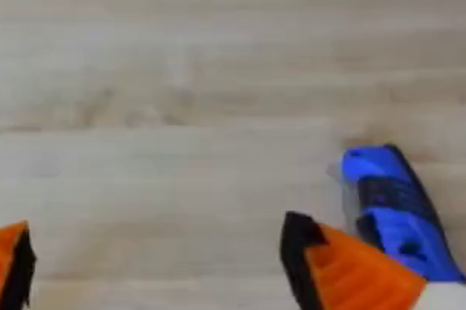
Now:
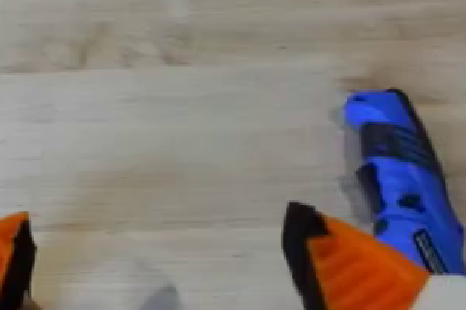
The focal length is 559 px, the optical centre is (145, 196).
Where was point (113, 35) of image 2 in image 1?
[118, 98]
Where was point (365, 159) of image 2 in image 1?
[364, 210]
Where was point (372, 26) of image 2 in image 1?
[363, 91]
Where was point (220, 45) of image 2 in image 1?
[220, 107]
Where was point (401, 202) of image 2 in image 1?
[401, 250]
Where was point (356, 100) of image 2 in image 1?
[352, 155]
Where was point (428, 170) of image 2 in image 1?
[426, 220]
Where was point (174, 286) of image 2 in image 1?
out of view
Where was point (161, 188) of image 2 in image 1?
[162, 240]
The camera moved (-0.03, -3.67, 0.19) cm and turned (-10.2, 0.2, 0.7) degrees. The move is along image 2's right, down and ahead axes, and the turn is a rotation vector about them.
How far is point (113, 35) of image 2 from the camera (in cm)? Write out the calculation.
Match in image 1: (118, 98)
Lens distortion: small
Corrected for the turn = (118, 98) rotated by (10.2, -0.2, -0.7) degrees = (113, -9)
Parallax in y = -9 - 35 = -44 px
Pixels from centre = -9 - 196 = -205 px
Depth = (focal length * move down - pixels from centre * move ahead) / parallax = (559 * (-3.67) - (-205) * 0.19) / (-44) = (-2051.53 - (-38.95)) / (-44) = -2012.58 / (-44) = 45.7 cm
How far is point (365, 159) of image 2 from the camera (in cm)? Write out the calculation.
Match in image 1: (364, 210)
Lens distortion: small
Corrected for the turn = (364, 210) rotated by (10.2, -0.2, -0.7) degrees = (364, 107)
Parallax in y = 107 - 159 = -52 px
Pixels from centre = 107 - 196 = -89 px
Depth = (focal length * move down - pixels from centre * move ahead) / parallax = (559 * (-3.67) - (-89) * 0.19) / (-52) = (-2051.53 - (-16.91)) / (-52) = -2034.62 / (-52) = 39.1 cm
